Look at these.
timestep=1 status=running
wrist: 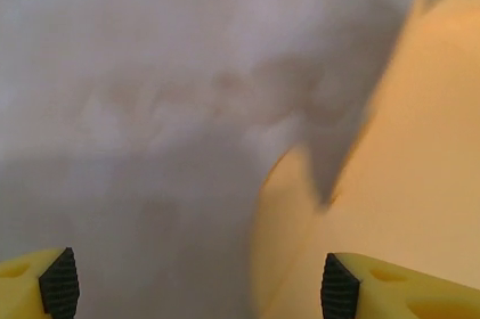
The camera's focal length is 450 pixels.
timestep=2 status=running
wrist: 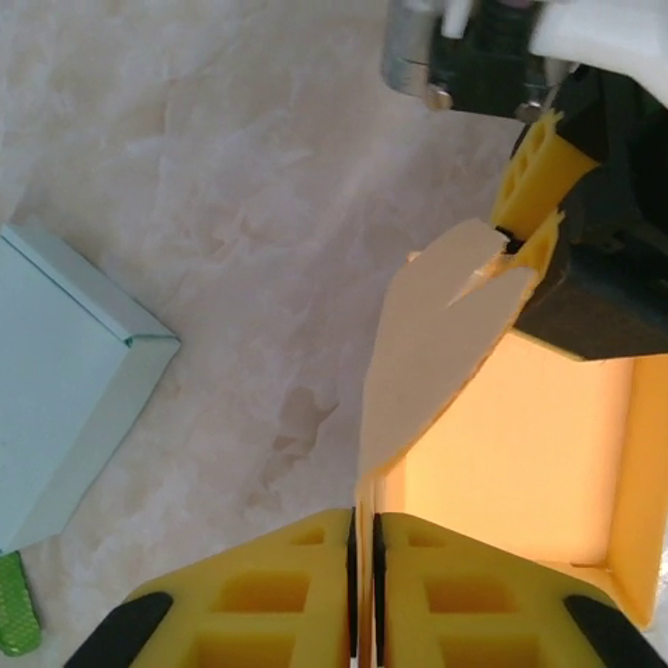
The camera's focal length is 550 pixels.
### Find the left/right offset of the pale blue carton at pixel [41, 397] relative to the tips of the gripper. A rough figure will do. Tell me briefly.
17 centimetres to the left, more or less.

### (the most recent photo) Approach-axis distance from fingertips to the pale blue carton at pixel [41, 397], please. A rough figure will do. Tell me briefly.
The pale blue carton at pixel [41, 397] is 17 centimetres ahead.

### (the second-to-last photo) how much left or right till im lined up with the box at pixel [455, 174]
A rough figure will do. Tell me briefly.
Close to 9 centimetres to the right.

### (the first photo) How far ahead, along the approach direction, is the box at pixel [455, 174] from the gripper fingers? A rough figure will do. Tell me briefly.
Approximately 6 centimetres.

